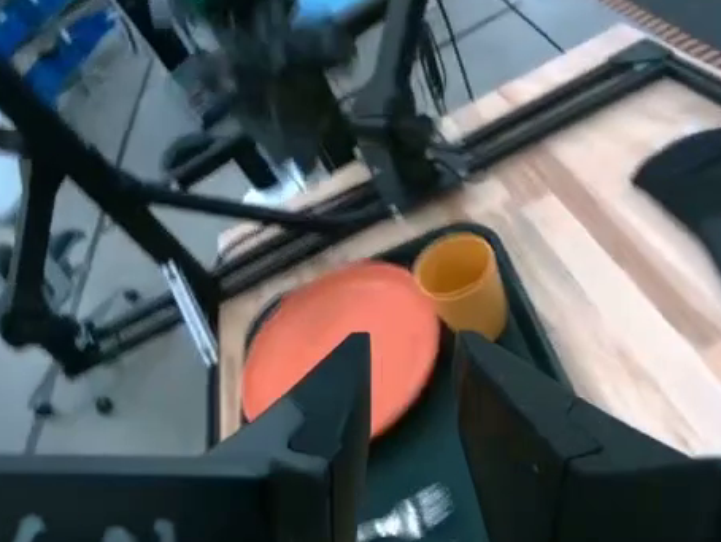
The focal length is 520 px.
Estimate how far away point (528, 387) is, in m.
0.08
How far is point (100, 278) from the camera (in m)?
2.83
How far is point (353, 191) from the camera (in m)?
0.83
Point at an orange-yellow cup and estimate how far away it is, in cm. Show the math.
Location: (454, 264)
Opposite edges: (436, 240), (501, 332)
Span in the image = √((501 − 436)² + (332 − 240)²) = 113 px
Actual span ≈ 11.8 cm
Distance = focal length × actual span ÷ span in the image = 520 × 11.8 ÷ 113 = 54.3 cm
